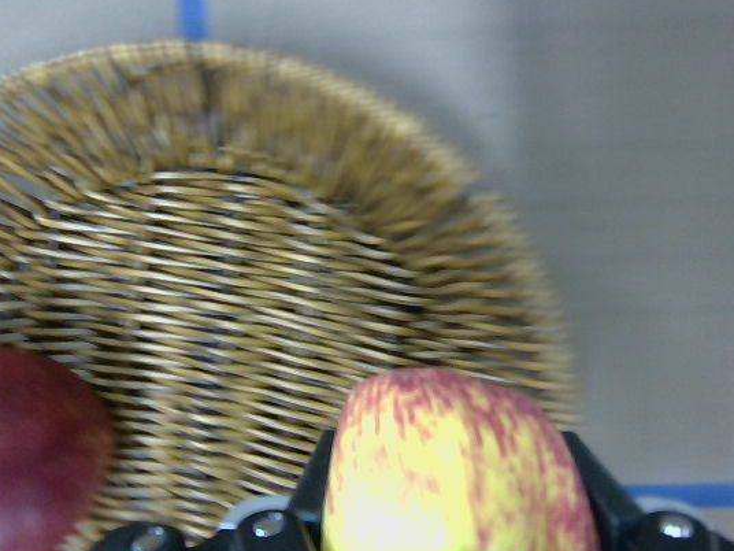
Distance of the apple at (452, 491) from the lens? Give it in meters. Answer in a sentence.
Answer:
The apple at (452, 491) is at a depth of 0.110 m.
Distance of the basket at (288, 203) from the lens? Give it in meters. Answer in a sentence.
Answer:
The basket at (288, 203) is at a depth of 0.228 m.
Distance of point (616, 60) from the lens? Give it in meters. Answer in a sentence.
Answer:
Point (616, 60) is at a depth of 0.214 m.
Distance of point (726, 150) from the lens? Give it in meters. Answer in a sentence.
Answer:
Point (726, 150) is at a depth of 0.216 m.
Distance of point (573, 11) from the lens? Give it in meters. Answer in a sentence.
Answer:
Point (573, 11) is at a depth of 0.212 m.
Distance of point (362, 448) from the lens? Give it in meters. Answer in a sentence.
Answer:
Point (362, 448) is at a depth of 0.122 m.
